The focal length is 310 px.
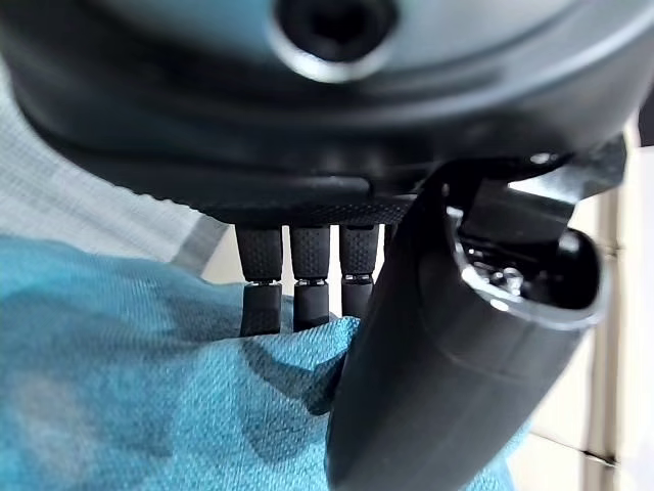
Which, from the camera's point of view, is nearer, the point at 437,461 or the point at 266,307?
the point at 437,461

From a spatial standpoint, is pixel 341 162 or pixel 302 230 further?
pixel 302 230

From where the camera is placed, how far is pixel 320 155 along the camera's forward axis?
64mm

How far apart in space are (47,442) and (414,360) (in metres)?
0.144

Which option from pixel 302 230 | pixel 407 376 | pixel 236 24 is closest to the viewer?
pixel 236 24

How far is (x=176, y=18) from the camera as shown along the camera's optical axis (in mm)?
46

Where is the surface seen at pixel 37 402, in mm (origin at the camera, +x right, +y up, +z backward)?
(-117, -56, -117)

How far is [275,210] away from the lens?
8.7cm

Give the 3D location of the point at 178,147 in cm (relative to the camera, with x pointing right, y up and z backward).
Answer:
(-3.3, 2.2, -6.3)

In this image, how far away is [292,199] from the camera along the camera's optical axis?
3.14 inches

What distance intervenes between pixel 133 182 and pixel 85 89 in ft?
0.081

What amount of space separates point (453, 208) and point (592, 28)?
0.104ft

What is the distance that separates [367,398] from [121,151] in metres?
0.084

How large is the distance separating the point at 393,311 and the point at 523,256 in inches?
1.20

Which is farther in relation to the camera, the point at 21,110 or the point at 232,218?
the point at 232,218

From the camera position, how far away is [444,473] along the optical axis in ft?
0.269

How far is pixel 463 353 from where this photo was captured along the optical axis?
2.48 inches

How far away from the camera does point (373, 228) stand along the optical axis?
4.48 inches

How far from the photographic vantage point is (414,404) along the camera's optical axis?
7.5 centimetres

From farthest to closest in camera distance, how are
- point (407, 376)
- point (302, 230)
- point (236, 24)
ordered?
1. point (302, 230)
2. point (407, 376)
3. point (236, 24)

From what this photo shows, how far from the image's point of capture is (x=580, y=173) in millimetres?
61

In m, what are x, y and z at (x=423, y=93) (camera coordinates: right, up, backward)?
(0.014, 0.028, -0.053)
